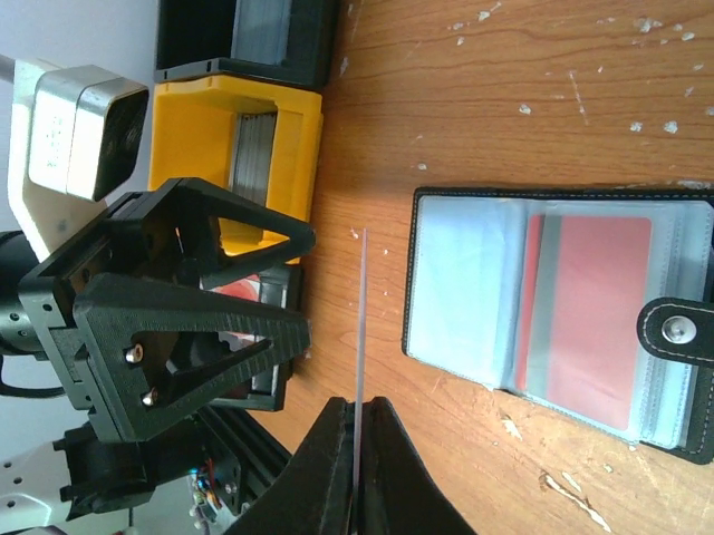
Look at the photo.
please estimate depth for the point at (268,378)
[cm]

about 33.9 cm

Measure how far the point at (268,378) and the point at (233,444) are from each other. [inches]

about 6.9 in

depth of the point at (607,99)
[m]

about 0.187 m

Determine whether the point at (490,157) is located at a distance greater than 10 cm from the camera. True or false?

true

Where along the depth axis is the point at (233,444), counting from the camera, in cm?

about 46.6 cm

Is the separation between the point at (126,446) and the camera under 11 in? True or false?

false

